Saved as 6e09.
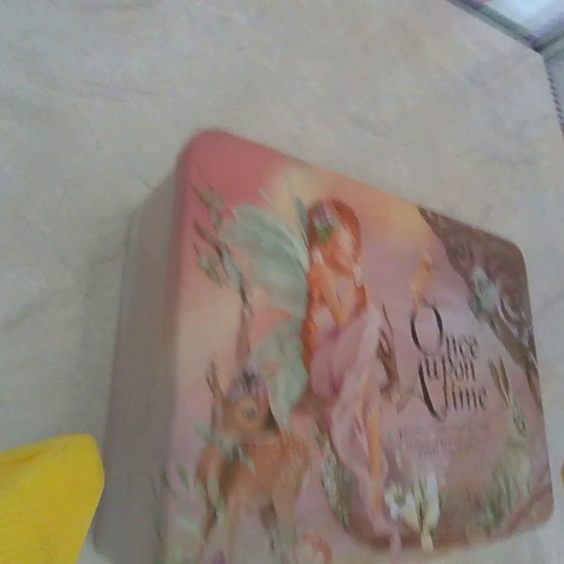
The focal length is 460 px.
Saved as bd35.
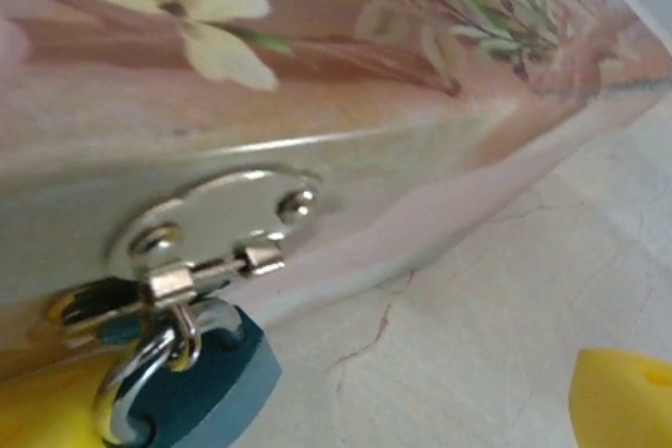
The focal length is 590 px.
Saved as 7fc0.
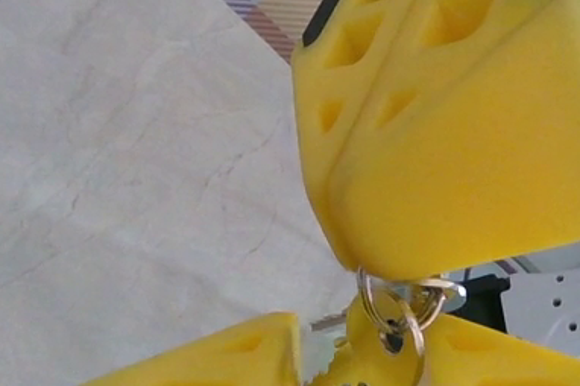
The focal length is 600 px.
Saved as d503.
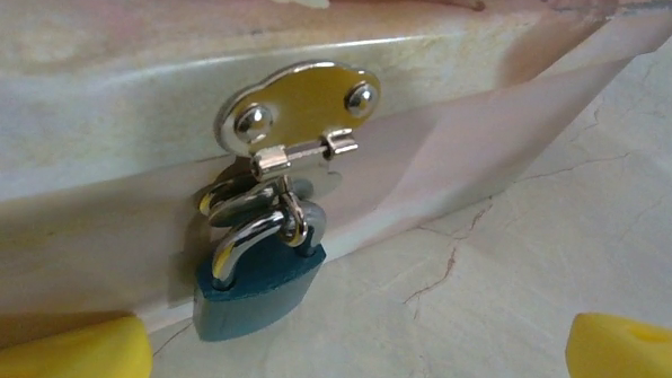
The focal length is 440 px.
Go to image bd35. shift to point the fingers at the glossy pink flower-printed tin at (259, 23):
0 inches left / 2 inches up.
